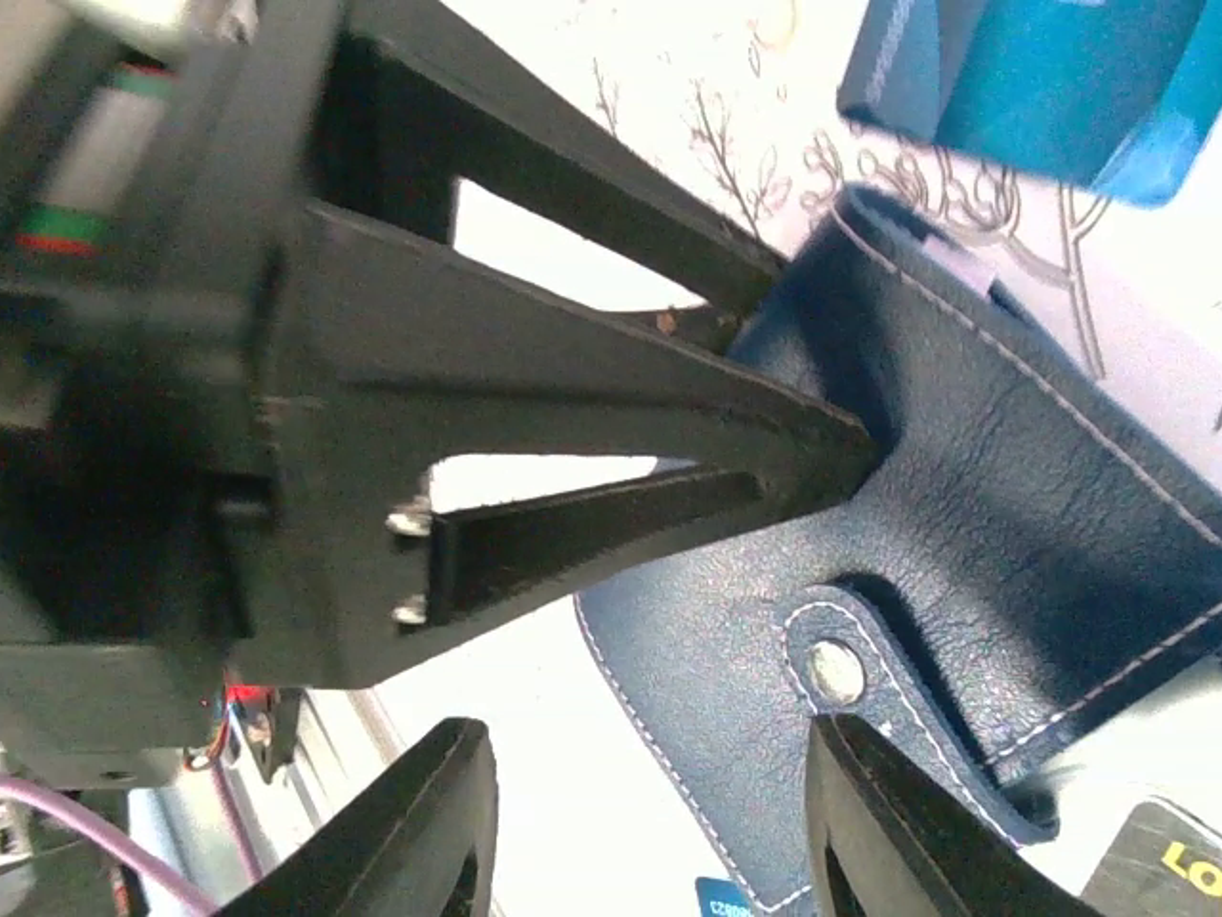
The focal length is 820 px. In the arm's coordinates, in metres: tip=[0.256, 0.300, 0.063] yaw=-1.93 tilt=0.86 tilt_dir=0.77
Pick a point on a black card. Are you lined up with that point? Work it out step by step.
Black card: pixel (1173, 874)
Spot straight below the gripper: (848, 676)
Error right in the picture ≈ 0.037 m
Error up in the picture ≈ -0.022 m
Picture right, in the arm's axes = (cos(yaw), sin(yaw)) = (cos(-1.93), sin(-1.93)) = (-0.352, -0.936)
Picture up, in the arm's axes = (-sin(yaw), cos(yaw)) = (0.936, -0.352)
Move = error right · picture right + error up · picture up = 0.037 · (-0.352, -0.936) + (-0.022) · (0.936, -0.352) = (-0.034, -0.027) m
Goal = tip + move = (0.256, 0.300) + (-0.034, -0.027) = (0.222, 0.273) m
Length of the move = √((-0.034)² + (-0.027)²) = 0.043 m
Lined up (within 0.02 m)? 0.043 ≥ 0.02, so no
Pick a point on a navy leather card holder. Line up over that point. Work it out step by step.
Navy leather card holder: pixel (1032, 572)
Spot straight below the gripper: (848, 676)
Error right in the picture ≈ 0.024 m
Error up in the picture ≈ 0.019 m
Picture right, in the arm's axes = (cos(yaw), sin(yaw)) = (cos(-1.93), sin(-1.93)) = (-0.352, -0.936)
Picture up, in the arm's axes = (-sin(yaw), cos(yaw)) = (0.936, -0.352)
Move = error right · picture right + error up · picture up = 0.024 · (-0.352, -0.936) + 0.019 · (0.936, -0.352) = (0.009, -0.029) m
Goal = tip + move = (0.256, 0.300) + (0.009, -0.029) = (0.265, 0.271) m
Length of the move = √(0.009² + (-0.029)²) = 0.030 m
Lined up already (within 0.02 m)? 0.030 ≥ 0.02, so no
